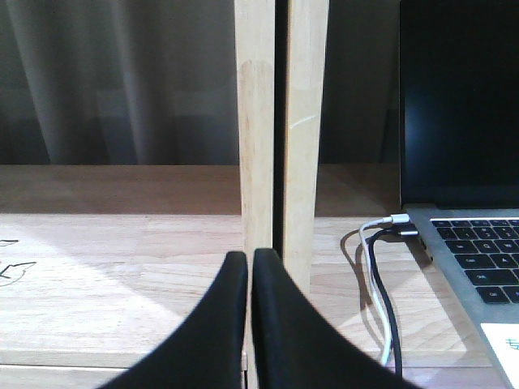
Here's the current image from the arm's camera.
Is the robot's tool lined up with the pale upright post seen at (302, 125), allowing 0.6 inches of error?
A: No B: Yes
A: No
How far forward of the tool tip is the pale upright post seen at (302, 125), along the tool axis?
A: 2.4 inches B: 4.0 inches C: 1.4 inches
B: 4.0 inches
